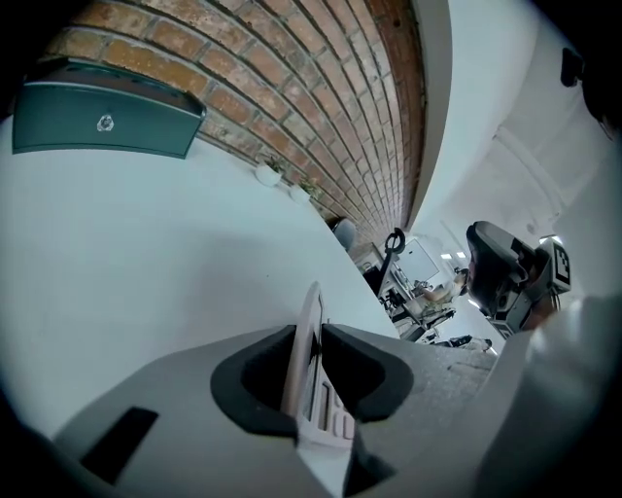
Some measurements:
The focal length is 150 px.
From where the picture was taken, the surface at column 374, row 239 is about 199 cm away.
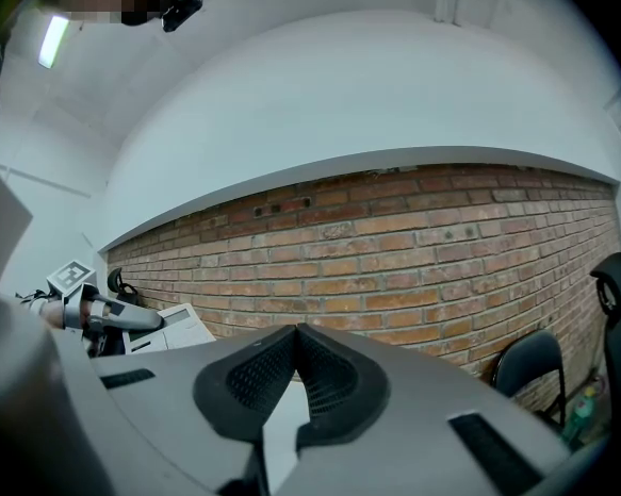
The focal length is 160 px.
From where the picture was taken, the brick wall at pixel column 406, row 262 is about 46 cm away.
